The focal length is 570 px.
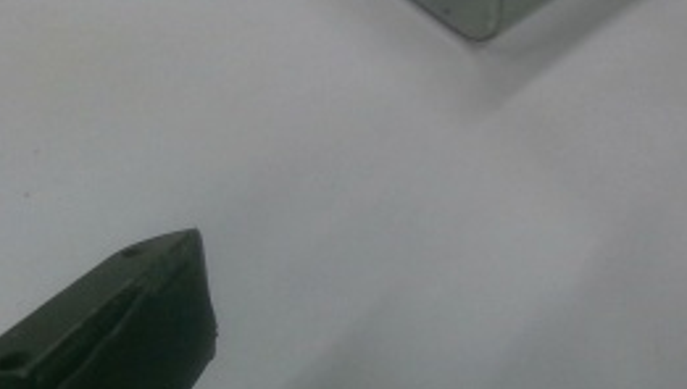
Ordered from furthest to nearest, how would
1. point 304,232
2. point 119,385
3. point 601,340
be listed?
point 304,232 > point 601,340 > point 119,385

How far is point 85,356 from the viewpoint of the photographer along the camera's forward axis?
2.71 inches

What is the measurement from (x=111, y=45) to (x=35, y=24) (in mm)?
33

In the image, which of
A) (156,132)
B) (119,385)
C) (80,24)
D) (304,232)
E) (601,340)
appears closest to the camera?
(119,385)

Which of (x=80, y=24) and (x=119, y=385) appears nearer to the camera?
(x=119, y=385)

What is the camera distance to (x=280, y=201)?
6.17 inches

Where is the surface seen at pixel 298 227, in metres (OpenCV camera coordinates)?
(-0.011, 0.009, 0.151)

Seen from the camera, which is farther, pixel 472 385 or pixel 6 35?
pixel 6 35

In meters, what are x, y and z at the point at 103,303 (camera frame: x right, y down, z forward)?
(-0.029, 0.013, 0.074)

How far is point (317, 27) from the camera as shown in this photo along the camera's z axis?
0.191 meters

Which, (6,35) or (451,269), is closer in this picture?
(451,269)

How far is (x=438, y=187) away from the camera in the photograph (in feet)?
0.491

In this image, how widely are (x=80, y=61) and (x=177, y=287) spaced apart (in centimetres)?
14.2

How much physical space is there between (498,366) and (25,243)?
0.128m

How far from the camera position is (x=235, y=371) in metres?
0.134

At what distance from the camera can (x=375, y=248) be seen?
5.65 inches

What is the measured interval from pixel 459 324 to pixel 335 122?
7.0 cm

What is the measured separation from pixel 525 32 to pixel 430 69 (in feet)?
0.108

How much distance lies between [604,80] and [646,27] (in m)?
0.027

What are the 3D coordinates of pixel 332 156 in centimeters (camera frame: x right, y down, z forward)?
(-0.2, -1.0, 16.1)

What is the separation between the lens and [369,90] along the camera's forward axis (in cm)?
17.2

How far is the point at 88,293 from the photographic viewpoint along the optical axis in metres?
0.077

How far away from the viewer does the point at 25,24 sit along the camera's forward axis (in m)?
0.216
